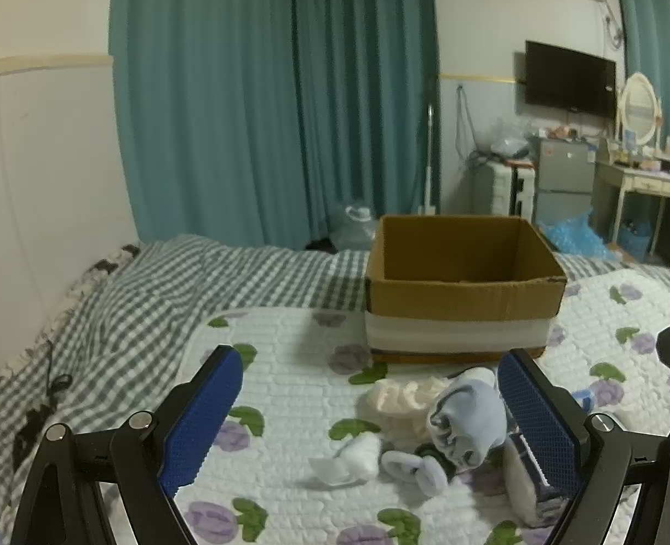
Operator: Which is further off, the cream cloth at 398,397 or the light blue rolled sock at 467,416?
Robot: The cream cloth
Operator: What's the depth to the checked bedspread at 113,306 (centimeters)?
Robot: About 39 centimeters
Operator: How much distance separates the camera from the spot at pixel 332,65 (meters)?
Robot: About 1.88 meters
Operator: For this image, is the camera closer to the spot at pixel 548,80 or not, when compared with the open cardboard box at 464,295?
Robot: No
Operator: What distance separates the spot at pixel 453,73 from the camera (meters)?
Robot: About 1.74 meters
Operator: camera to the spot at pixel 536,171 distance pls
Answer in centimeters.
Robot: About 155 centimeters
